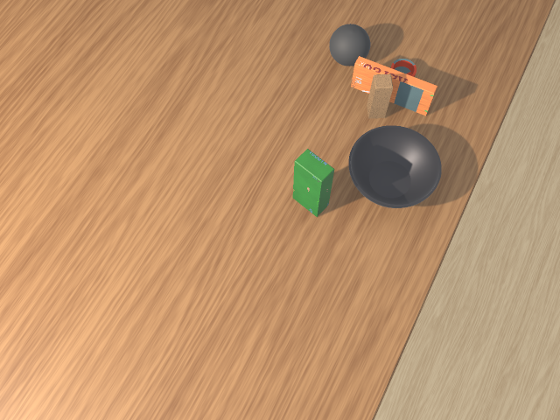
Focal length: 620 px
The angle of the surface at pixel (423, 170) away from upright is 43°.
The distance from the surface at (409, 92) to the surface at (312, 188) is 18 centimeters.
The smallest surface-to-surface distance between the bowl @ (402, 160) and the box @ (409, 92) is 5 centimeters.
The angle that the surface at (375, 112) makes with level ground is 90°.
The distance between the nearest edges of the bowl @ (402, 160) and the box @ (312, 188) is 3 centimeters.
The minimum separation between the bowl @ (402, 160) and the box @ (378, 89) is 3 centimeters.
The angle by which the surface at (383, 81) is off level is 0°.
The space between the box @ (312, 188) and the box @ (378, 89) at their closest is 12 centimeters.
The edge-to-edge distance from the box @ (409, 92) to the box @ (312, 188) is 15 centimeters.
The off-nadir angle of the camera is 25°.
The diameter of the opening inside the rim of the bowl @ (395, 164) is 10 centimeters.
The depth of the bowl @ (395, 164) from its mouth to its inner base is 3 centimeters.
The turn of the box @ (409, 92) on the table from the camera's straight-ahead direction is 64°.
